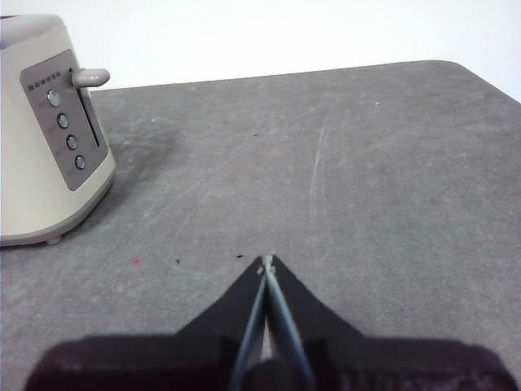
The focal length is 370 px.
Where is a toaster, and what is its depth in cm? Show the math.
Location: (59, 166)
Edges: (57, 17), (57, 242)
Size in pixels = 242 − 17 = 225 px
Actual size ≈ 20.3 cm
Distance = focal length × actual size ÷ size in pixels = 370 × 20.3 ÷ 225 = 33.4 cm
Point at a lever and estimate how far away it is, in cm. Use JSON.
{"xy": [84, 77], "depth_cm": 32.9}
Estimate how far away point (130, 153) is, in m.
0.495
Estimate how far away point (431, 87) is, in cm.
59.4
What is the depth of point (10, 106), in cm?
27.8
